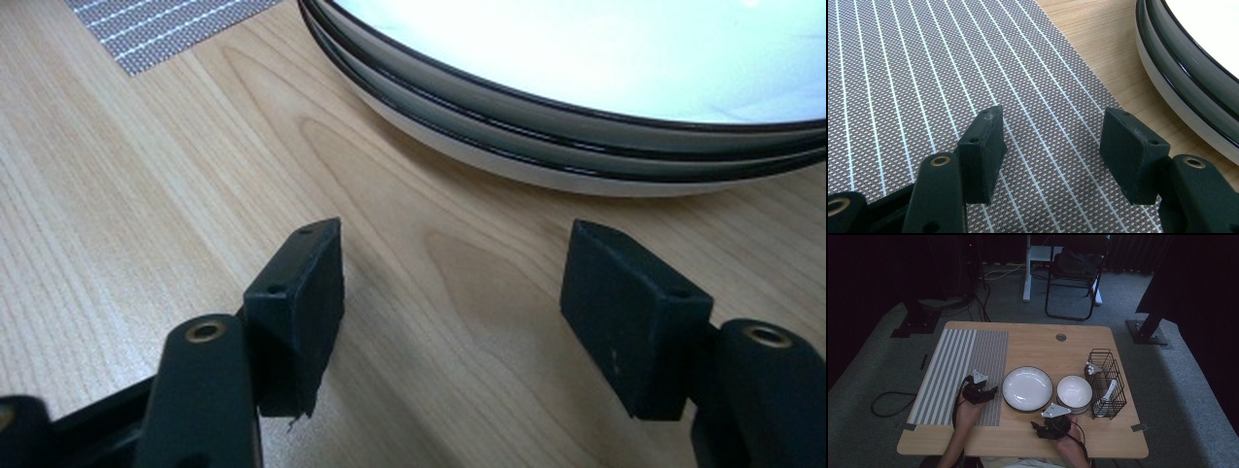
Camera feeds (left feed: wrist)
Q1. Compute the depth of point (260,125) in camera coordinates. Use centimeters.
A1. 13.8 centimeters.

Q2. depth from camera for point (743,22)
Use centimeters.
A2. 13.3 centimeters.

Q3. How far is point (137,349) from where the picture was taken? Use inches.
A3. 4.0 inches.

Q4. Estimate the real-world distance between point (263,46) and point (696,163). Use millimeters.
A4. 146 millimeters.

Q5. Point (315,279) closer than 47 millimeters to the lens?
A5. No.

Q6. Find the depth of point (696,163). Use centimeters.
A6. 8.2 centimeters.

